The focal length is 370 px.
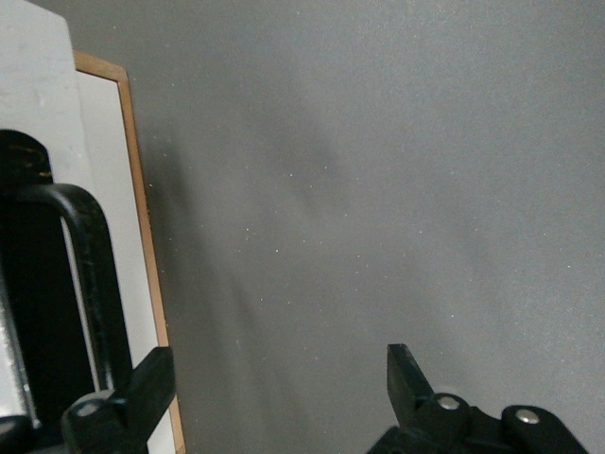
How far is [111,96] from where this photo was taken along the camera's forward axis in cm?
27.4

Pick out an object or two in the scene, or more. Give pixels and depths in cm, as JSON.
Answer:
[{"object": "black handle", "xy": [95, 274], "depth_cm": 13.5}]

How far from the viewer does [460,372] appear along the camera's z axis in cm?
27.5

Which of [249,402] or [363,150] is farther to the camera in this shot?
[249,402]

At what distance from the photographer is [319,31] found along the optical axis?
0.25 meters

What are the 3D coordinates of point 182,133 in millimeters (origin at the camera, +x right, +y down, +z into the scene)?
(-97, -77, 290)

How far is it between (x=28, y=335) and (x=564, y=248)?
0.30m

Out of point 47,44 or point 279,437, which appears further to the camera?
point 279,437

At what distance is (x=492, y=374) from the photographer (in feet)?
0.89

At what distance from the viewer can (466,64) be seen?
0.771 feet

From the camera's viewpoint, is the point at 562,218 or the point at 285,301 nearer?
the point at 562,218

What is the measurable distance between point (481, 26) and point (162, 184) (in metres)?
0.26

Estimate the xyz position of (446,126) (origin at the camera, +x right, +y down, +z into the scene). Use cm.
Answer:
(9.5, -7.0, 24.5)

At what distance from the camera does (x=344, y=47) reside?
25.0 cm

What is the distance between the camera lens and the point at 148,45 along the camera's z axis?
283mm

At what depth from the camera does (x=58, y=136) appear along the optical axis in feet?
0.53

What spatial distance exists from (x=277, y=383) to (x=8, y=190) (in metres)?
0.25

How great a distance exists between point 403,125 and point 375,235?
0.08 meters
